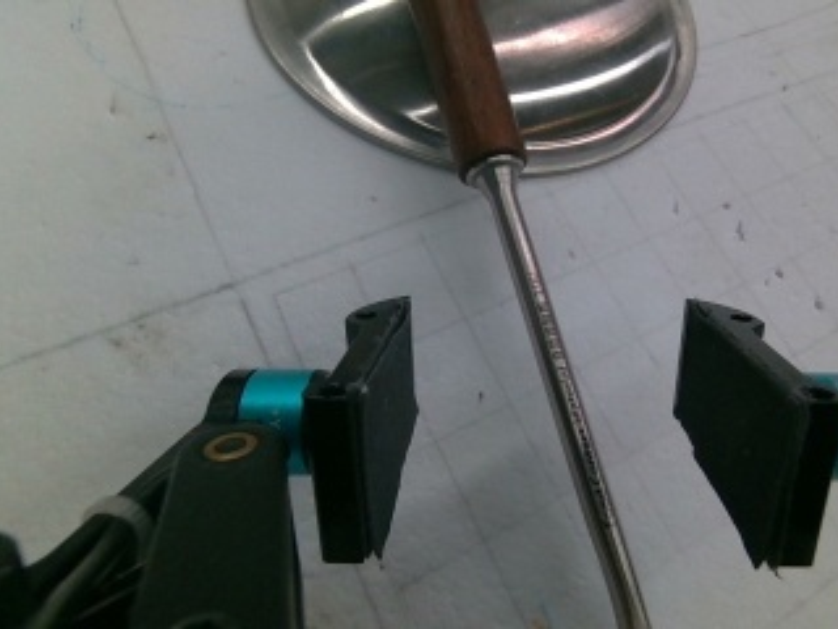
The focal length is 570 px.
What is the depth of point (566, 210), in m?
0.16
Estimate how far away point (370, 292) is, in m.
0.14
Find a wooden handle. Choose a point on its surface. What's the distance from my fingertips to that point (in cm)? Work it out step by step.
Where the fingertips would meet: pixel (541, 352), depth ≈ 11.4 cm
Wooden handle: pixel (470, 93), depth ≈ 13.3 cm
Forward = object depth - fingertip depth = 13.3 - 11.4 = 1.9 cm
Right of the fingertips ≈ -1.5 cm
Down from the fingertips ≈ -5.9 cm
Distance = sqrt(forward^2 + right^2 + down^2) = sqrt(1.9^2 + (-1.5)^2 + (-5.9)^2) = 6.4 cm
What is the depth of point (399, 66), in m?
0.16
